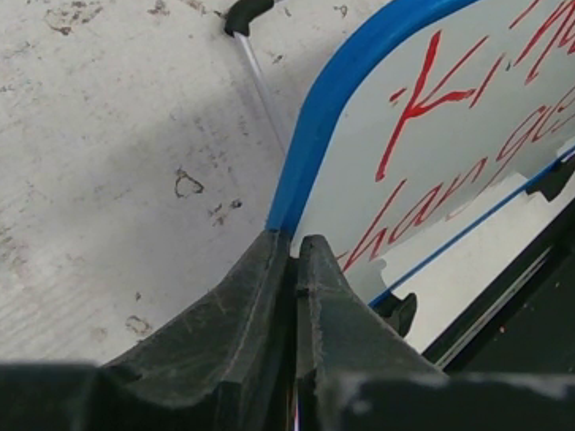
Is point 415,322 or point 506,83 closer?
point 506,83

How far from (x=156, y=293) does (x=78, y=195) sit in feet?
0.167

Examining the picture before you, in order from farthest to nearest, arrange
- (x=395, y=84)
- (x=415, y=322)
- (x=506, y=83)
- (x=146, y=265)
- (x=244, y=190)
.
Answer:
1. (x=415, y=322)
2. (x=244, y=190)
3. (x=146, y=265)
4. (x=506, y=83)
5. (x=395, y=84)

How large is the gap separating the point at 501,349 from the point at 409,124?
0.947ft

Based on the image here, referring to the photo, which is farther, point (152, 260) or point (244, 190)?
point (244, 190)

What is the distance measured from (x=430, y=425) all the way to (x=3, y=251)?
0.242 metres

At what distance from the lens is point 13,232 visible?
0.250 meters

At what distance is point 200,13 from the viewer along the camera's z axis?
28.5 cm

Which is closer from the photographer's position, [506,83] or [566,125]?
[506,83]

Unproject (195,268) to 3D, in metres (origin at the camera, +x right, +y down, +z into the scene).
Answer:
(-0.038, 0.022, 0.292)

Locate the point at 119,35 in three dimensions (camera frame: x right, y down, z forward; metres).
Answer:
(-0.065, -0.070, 0.267)

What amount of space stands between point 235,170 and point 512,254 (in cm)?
19.6

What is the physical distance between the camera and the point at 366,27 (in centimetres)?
11.3

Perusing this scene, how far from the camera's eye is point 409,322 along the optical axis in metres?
0.328

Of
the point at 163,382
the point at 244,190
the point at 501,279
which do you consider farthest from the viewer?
the point at 501,279

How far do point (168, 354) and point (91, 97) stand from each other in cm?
19.9

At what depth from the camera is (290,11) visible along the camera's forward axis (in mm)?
311

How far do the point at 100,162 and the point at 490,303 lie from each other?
0.245 m

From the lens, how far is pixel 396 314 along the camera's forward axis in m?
0.315

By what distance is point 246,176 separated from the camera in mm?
303

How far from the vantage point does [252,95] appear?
30.2 centimetres

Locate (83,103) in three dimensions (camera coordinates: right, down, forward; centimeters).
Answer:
(-7.7, -4.3, 26.1)

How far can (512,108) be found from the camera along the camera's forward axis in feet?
0.687
